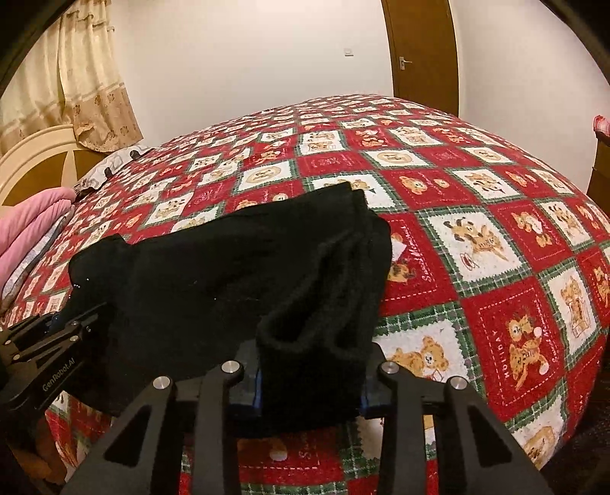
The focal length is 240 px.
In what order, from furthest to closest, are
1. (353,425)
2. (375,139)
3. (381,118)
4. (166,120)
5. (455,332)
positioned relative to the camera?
1. (166,120)
2. (381,118)
3. (375,139)
4. (455,332)
5. (353,425)

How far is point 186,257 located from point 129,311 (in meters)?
0.065

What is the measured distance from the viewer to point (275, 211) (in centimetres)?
15.4

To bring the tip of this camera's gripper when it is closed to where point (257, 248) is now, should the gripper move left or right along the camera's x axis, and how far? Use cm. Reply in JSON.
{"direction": "left", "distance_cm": 3.2}

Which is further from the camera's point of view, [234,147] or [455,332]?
[234,147]

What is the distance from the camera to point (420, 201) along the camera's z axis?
21.3 cm

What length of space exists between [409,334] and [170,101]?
2.543 meters

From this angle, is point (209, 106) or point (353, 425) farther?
point (209, 106)

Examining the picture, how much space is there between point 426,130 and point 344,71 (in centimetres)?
200.9

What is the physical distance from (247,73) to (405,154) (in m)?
2.140

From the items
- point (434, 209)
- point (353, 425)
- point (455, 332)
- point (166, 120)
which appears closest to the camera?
point (353, 425)

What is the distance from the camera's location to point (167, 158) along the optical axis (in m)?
0.676

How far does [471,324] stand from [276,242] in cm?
13.9

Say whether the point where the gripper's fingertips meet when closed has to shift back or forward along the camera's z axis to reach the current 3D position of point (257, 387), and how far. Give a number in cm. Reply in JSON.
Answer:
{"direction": "back", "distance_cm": 5.9}

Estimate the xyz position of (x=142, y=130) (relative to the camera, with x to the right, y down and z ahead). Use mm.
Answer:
(-1468, -1171, 1439)

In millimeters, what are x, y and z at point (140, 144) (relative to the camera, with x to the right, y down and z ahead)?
(-1436, -1016, 1445)

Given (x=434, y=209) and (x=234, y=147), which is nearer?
(x=434, y=209)

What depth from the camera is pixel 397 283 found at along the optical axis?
6.06 inches

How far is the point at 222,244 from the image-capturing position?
0.478ft

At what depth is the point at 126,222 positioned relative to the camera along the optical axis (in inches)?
12.60

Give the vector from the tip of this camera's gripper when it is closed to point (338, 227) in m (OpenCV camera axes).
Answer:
(0.017, -0.057, 0.008)

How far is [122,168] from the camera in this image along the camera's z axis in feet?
2.982

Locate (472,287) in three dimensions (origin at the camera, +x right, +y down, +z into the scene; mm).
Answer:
(121, 18, 140)

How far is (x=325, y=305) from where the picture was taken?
103 mm

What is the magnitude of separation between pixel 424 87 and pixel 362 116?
2.225 metres

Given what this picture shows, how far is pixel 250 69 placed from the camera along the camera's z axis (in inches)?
61.51

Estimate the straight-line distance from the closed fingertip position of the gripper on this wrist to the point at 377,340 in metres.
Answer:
0.042
